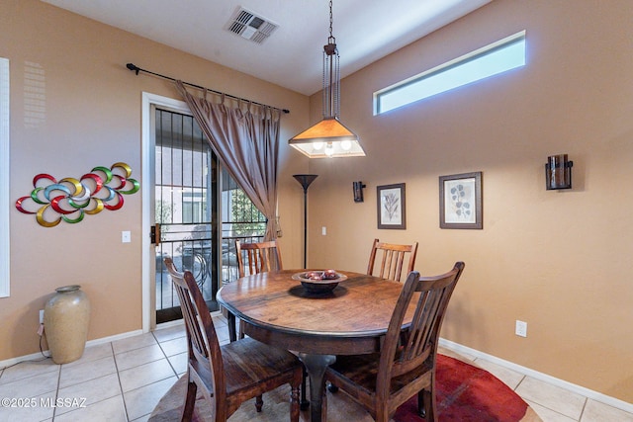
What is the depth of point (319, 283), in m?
1.792
